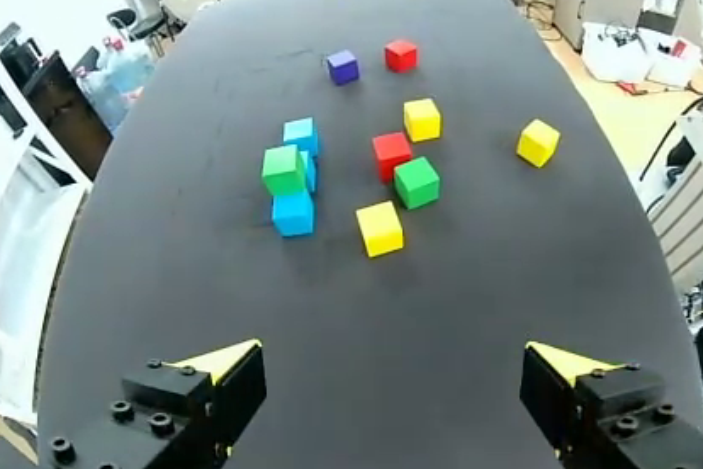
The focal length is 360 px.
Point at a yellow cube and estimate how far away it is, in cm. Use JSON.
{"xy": [381, 230], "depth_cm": 28.3}
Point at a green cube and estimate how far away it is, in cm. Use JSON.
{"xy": [415, 175], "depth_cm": 30.9}
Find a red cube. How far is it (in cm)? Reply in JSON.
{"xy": [393, 148], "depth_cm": 32.8}
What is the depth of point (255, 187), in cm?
35.3
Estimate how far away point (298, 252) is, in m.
0.309
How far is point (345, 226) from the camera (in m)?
0.321
